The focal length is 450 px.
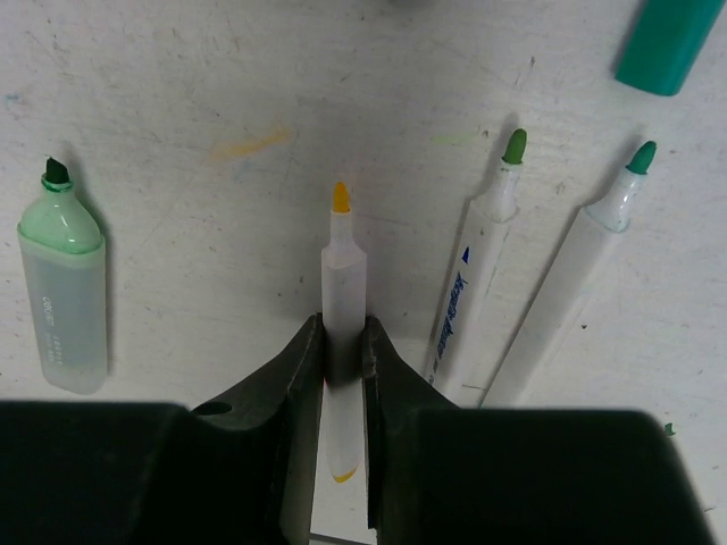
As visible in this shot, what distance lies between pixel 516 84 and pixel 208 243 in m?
0.096

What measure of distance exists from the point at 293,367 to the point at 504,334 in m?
0.075

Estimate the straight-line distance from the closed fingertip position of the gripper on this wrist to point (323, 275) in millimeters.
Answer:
29

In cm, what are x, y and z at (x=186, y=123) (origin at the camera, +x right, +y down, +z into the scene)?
(-4.5, -4.0, 11.3)

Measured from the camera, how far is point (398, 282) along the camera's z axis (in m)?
0.136

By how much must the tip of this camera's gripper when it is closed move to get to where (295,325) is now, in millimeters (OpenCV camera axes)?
(-17, -1, 5)

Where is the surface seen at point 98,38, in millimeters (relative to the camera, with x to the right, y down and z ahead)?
(-62, -57, 103)

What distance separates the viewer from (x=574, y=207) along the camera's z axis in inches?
4.48

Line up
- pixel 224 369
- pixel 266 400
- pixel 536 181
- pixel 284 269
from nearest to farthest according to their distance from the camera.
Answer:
pixel 266 400, pixel 536 181, pixel 284 269, pixel 224 369

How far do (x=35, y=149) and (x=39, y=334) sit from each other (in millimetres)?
67

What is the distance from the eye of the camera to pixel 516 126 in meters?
0.103

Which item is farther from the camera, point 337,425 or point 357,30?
point 337,425

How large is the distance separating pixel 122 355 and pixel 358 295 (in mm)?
111

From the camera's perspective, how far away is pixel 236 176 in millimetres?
121

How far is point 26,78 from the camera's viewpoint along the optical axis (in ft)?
0.365

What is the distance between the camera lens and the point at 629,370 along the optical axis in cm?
14.7

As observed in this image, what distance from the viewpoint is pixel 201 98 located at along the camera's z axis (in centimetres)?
10.9

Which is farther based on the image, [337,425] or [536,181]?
[337,425]

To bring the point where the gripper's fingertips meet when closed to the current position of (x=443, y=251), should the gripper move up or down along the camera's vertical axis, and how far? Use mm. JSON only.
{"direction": "up", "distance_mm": 24}

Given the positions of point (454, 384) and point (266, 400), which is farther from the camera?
point (454, 384)

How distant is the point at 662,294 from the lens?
0.415 ft

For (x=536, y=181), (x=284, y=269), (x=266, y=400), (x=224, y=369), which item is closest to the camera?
(x=266, y=400)

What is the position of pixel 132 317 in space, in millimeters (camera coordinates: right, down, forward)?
(-85, 14, 163)

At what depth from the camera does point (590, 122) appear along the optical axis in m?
0.101

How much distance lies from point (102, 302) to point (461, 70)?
0.438 ft

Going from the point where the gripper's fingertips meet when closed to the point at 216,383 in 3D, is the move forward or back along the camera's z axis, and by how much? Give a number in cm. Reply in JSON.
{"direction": "forward", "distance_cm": 3.1}

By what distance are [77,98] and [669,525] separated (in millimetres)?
140
